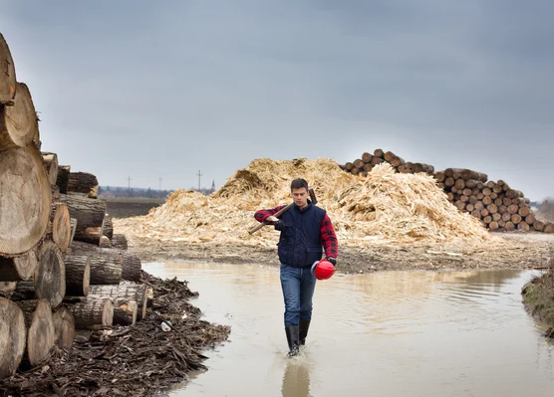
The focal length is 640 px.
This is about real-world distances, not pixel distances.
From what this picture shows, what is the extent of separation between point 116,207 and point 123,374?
45503 mm

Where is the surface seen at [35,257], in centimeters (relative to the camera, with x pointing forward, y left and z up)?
(591, 223, -54)

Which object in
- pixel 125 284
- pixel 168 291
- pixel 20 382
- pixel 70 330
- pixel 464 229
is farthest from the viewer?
pixel 464 229

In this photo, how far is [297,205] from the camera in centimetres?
722

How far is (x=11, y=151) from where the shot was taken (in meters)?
5.46

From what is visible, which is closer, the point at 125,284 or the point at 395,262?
the point at 125,284

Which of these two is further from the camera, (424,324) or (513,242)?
(513,242)

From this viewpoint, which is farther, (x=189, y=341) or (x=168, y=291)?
(x=168, y=291)

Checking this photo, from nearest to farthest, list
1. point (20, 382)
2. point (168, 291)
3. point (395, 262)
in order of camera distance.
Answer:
point (20, 382) < point (168, 291) < point (395, 262)

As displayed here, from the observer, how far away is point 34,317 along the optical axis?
5688mm

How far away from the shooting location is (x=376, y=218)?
73.1ft

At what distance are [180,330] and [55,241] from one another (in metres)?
2.11

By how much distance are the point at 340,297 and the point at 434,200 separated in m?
14.2

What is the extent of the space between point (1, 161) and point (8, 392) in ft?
6.06

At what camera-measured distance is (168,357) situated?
6.61 metres

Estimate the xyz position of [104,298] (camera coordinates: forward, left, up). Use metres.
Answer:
(7.18, 1.93, -1.13)

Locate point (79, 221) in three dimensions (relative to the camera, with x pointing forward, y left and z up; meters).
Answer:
(8.85, 2.73, -0.32)

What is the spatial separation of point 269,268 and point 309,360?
27.9 feet

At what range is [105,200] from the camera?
950 cm

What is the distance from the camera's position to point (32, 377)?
5360 mm

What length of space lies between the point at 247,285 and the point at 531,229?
21.5 m

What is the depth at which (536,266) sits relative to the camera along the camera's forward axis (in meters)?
16.8

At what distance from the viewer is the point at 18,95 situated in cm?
541
